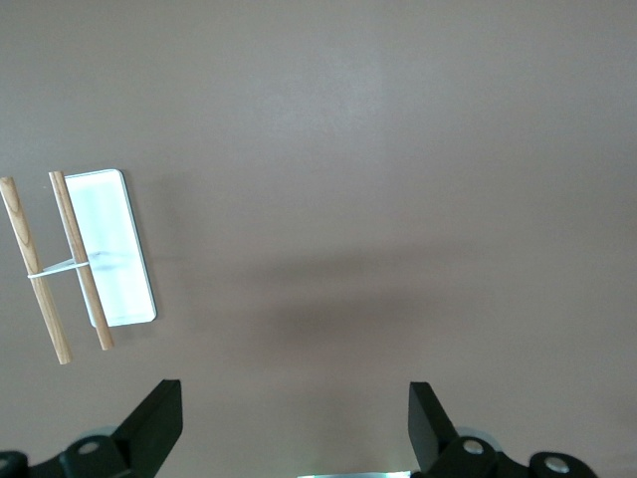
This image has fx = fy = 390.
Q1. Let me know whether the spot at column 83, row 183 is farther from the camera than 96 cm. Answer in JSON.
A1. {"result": false}

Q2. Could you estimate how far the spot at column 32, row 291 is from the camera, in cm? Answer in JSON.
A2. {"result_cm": 61.8}

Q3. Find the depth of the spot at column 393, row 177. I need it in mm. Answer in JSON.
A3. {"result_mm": 555}

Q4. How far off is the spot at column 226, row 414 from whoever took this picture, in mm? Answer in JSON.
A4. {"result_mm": 655}

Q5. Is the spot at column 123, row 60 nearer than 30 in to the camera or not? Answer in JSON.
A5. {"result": true}

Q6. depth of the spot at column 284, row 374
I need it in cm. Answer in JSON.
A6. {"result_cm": 63.4}

